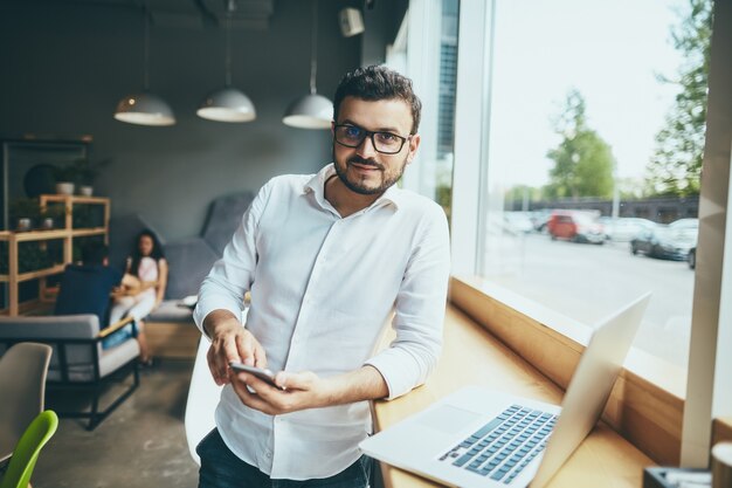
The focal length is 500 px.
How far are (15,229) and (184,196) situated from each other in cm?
185

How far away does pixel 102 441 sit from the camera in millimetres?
2990

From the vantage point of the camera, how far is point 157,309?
4715 millimetres

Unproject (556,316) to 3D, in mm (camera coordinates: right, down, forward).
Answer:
(533, 203, 1395)

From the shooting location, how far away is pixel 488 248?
2430 millimetres

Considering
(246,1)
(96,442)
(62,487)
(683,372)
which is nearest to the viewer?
(683,372)

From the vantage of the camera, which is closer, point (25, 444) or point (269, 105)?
point (25, 444)

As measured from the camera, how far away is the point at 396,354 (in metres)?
1.09

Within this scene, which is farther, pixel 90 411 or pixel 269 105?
pixel 269 105

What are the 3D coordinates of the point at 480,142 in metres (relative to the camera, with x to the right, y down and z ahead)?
(0.55, -0.49, 2.39)

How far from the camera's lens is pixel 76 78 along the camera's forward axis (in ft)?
19.2

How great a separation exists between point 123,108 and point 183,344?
219 centimetres

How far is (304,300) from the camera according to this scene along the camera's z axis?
1.23 m

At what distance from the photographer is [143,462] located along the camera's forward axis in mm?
2773

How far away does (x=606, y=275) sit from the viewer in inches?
51.8

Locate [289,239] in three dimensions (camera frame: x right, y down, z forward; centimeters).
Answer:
(-20, -1, 131)

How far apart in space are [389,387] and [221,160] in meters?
5.37

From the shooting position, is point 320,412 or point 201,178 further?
point 201,178

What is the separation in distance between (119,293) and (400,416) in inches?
167

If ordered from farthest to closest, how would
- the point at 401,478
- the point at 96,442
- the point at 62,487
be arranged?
the point at 96,442 → the point at 62,487 → the point at 401,478

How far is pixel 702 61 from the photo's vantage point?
34.7 inches

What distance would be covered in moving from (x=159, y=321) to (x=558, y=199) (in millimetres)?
3982

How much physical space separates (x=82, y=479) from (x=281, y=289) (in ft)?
6.99
